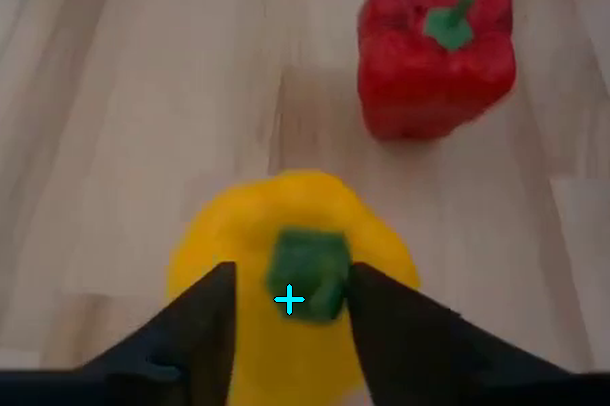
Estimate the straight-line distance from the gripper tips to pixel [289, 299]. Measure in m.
roughly 0.005 m

